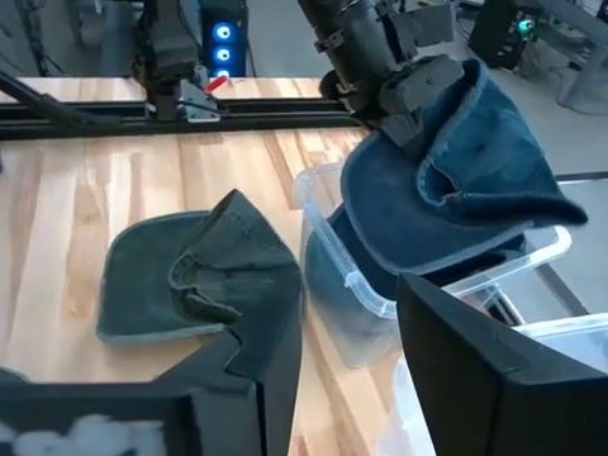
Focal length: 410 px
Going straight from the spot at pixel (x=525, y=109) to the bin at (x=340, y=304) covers 3.02 metres.
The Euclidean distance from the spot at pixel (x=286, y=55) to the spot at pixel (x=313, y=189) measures 2.75 metres.
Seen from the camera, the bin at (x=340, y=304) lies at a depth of 0.47 metres.
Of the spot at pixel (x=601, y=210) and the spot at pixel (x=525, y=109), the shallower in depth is the spot at pixel (x=601, y=210).
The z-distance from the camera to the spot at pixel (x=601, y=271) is 1.90 metres.
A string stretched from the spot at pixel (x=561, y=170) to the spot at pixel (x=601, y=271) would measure 0.77 metres.
